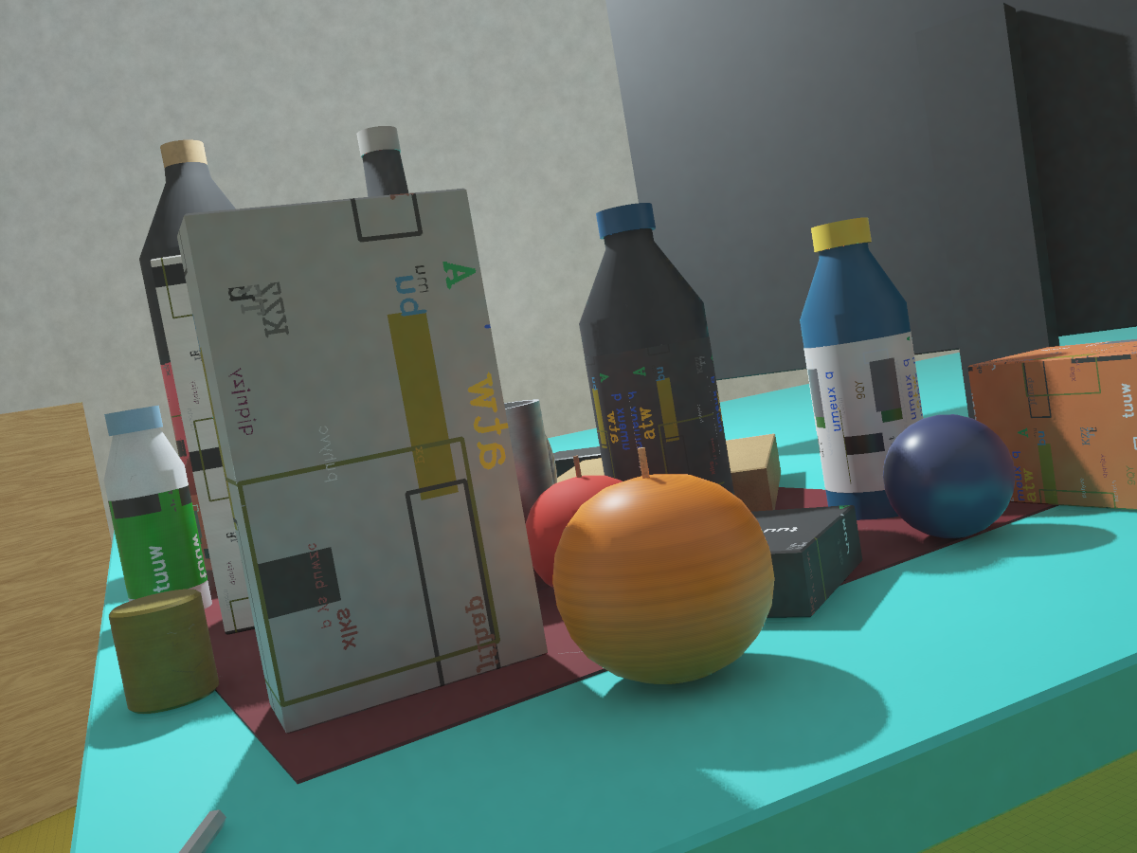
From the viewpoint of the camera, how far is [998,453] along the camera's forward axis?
43.3 centimetres

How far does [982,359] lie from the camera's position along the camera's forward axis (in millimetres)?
648

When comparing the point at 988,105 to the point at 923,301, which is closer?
the point at 988,105

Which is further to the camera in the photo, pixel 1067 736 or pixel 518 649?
pixel 518 649

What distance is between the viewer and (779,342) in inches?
30.26

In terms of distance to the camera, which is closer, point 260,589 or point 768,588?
point 768,588

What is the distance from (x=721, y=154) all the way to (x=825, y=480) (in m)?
0.33

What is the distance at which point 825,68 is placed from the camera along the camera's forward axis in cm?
70.9

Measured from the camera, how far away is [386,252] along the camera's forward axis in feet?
1.18

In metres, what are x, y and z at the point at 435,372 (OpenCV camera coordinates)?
(-0.049, -0.020, 0.366)

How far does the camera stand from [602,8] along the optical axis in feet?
12.24

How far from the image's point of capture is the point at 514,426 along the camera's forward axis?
19.12 inches

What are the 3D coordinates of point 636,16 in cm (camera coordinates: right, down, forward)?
(5.5, -33.1, 80.1)

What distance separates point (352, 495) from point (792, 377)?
3.64m

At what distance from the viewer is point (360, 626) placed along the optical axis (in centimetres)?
35.4

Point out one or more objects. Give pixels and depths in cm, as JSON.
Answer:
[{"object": "ball", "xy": [948, 476], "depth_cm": 42.9}, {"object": "cylinder", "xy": [164, 650], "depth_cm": 39.4}]

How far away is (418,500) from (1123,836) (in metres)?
1.27

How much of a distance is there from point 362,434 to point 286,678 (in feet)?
0.29
